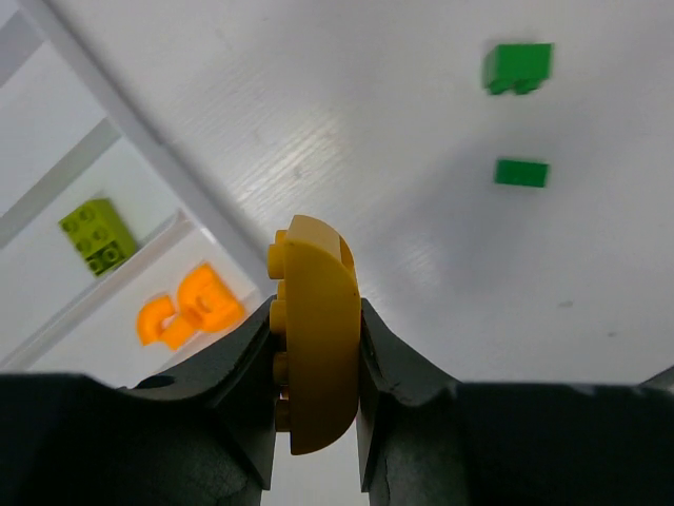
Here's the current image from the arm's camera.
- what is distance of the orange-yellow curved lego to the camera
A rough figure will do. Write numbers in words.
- eleven centimetres
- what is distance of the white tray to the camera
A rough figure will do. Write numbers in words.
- thirty centimetres
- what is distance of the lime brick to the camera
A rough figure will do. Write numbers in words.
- twenty-nine centimetres
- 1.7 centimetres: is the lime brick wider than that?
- yes
